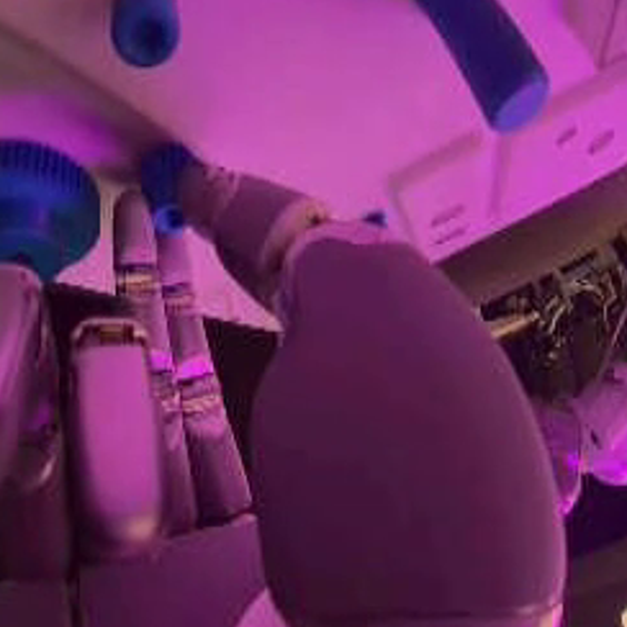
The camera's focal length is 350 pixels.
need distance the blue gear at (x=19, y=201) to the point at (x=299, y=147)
Approximately 101 millimeters
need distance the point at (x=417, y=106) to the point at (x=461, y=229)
Approximately 147 millimeters
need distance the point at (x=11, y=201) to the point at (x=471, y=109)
Approximately 176 millimeters
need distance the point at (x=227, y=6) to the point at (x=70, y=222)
Approximately 79 millimeters
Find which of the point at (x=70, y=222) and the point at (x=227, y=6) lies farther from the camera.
The point at (x=70, y=222)
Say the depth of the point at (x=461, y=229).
Approximately 251 millimeters
